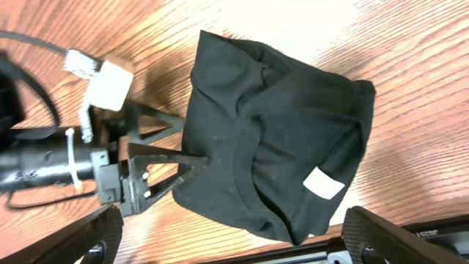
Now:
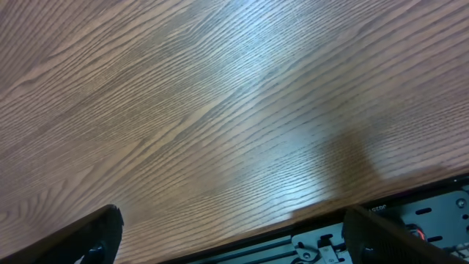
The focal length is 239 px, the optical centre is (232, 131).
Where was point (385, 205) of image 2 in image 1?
[436, 231]
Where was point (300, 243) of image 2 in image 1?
[336, 262]
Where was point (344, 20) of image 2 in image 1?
[403, 29]
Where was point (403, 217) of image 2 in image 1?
[456, 245]
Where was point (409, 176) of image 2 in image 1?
[466, 200]
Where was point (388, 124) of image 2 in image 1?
[444, 143]
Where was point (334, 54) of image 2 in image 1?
[388, 66]
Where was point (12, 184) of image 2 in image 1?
hidden
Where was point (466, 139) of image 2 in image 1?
out of view
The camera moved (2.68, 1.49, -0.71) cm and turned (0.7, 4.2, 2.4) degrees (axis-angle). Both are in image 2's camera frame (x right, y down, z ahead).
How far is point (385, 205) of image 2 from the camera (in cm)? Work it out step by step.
In image 1: (436, 231)
Lens distortion: small
Without the rotation = (436, 231) rotated by (-0.7, -4.2, -2.4) degrees = (412, 221)
Parallax in x = 412 - 385 = 27 px
Pixels from centre = 412 - 232 = 180 px
Depth = (focal length * move right - pixels from centre * move ahead) / parallax = (239 * 2.68 - 180 * (-0.71)) / 27 = (640.52 - (-127.8)) / 27 = 768.32 / 27 = 28.5 cm
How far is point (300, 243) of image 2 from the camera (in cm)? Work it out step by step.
In image 1: (336, 262)
Lens distortion: small
Without the rotation = (336, 262) rotated by (-0.7, -4.2, -2.4) degrees = (322, 258)
Parallax in x = 322 - 300 = 22 px
Pixels from centre = 322 - 232 = 90 px
Depth = (focal length * move right - pixels from centre * move ahead) / parallax = (239 * 2.68 - 90 * (-0.71)) / 22 = (640.52 - (-63.9)) / 22 = 704.42 / 22 = 32.0 cm
